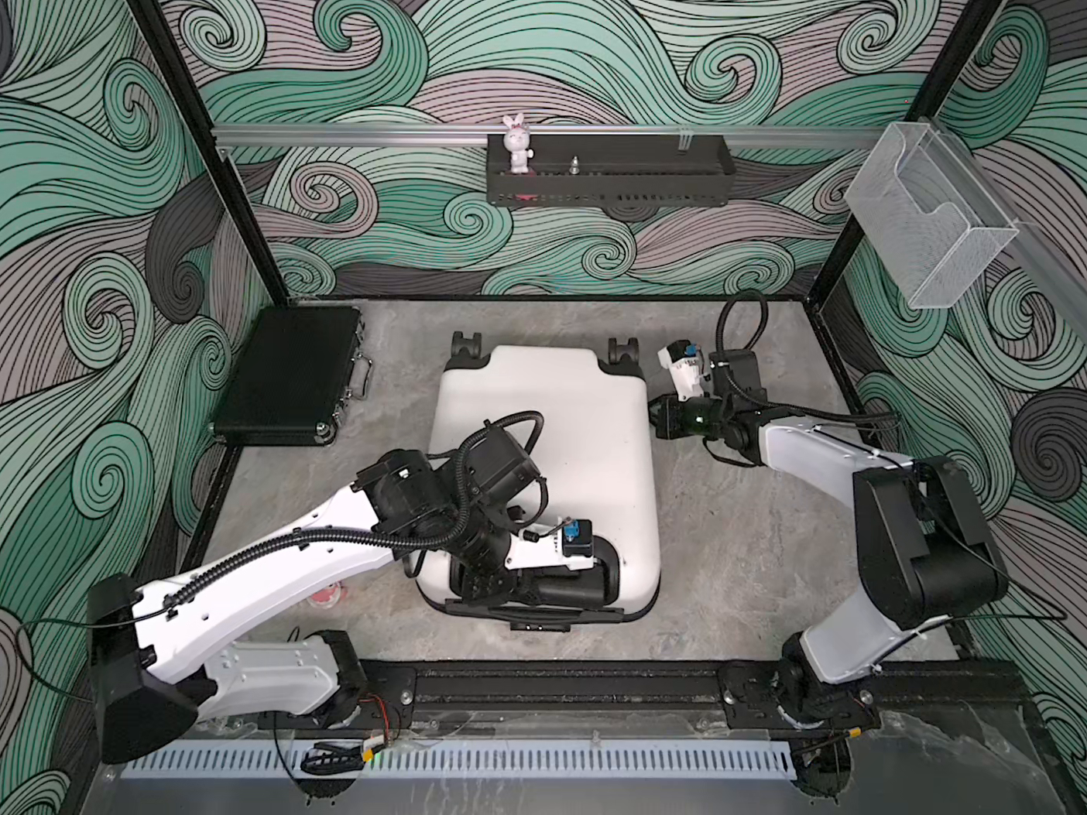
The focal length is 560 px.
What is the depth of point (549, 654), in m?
0.784
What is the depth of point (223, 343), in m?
1.054
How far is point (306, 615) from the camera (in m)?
0.818
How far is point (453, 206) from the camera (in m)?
1.115
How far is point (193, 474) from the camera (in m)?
0.962
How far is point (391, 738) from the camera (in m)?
0.705
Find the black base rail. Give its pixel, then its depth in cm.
(400, 695), 74.6 cm
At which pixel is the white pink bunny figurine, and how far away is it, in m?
(516, 136), 0.902 m
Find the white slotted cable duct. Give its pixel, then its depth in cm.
(265, 758), 70.9 cm
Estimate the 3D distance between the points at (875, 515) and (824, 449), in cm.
10.7
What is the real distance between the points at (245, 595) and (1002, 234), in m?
0.970
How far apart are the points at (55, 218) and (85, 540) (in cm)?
40.8
